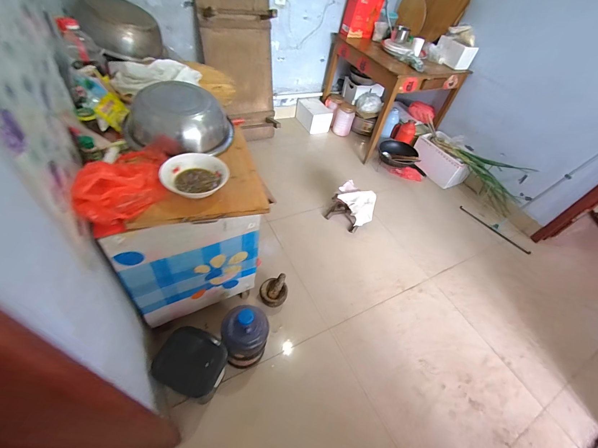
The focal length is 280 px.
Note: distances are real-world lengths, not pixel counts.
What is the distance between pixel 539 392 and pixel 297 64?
248.1 centimetres

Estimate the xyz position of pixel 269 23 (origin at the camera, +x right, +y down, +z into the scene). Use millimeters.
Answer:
(-191, -1290, 1775)

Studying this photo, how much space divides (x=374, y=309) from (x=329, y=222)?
59.4cm

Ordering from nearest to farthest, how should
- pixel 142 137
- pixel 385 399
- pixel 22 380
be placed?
pixel 22 380, pixel 142 137, pixel 385 399

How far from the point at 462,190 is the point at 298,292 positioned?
1570 mm

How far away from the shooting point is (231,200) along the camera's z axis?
84.0cm

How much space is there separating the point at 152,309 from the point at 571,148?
7.832 ft

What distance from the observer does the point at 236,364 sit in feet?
3.755

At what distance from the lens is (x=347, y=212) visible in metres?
1.789

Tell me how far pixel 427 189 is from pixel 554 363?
128.1cm

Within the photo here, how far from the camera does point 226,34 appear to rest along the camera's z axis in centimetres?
168.9

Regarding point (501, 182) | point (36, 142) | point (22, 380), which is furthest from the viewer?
point (501, 182)

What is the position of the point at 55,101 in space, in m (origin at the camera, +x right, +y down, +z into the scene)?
(-0.641, -0.323, 0.725)

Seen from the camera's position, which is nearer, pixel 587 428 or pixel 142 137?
pixel 142 137

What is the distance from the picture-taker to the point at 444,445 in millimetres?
1101

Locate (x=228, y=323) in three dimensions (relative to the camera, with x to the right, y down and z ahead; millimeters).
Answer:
(-264, 372, 1030)

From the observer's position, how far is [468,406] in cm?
124.1

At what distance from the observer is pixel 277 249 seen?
161.7cm

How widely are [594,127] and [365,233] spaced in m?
1.383

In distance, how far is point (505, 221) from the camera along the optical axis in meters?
1.971

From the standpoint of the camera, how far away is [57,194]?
561 mm

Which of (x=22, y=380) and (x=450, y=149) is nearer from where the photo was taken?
(x=22, y=380)

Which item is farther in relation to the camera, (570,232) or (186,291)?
(570,232)
